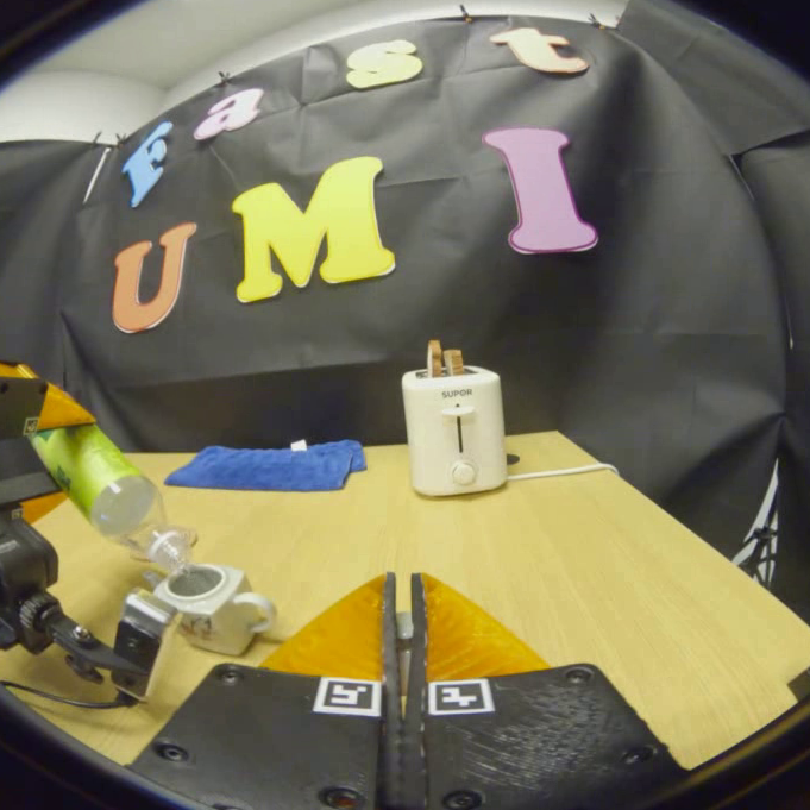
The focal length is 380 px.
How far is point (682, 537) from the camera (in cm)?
26.2
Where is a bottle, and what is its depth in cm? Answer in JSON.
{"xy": [101, 494], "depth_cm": 17.5}
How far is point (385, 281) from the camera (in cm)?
64.4
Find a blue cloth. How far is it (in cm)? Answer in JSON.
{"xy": [223, 468], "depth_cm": 59.8}
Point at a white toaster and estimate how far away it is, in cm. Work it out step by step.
Pixel: (456, 426)
Endpoints: (407, 435), (503, 426)
Apparent size = sqrt((503 - 407)^2 + (435 - 426)^2) = 96 px
Actual size ≈ 11.6 cm
Distance from the camera = focal length * actual size / apparent size = 380 * 11.6 / 96 = 45.9 cm
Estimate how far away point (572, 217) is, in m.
0.511
